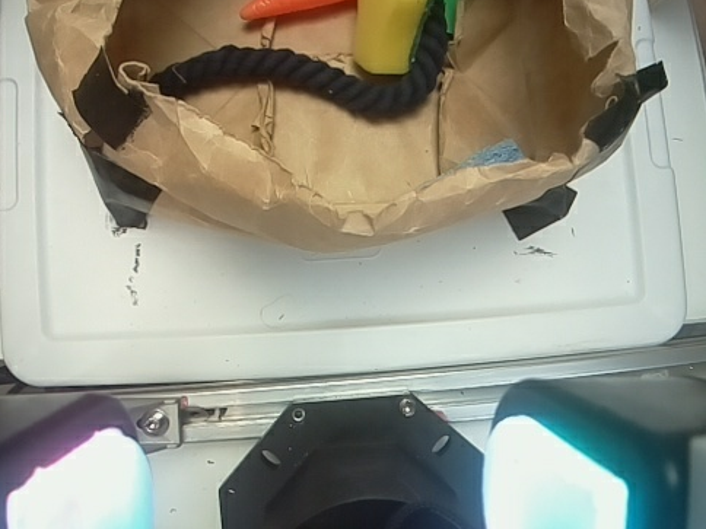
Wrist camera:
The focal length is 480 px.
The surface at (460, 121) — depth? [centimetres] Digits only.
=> 29.0
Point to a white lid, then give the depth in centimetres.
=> (336, 308), 27.9cm
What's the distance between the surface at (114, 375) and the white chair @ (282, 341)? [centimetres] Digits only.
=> Not found
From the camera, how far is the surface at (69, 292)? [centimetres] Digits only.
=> 26.5
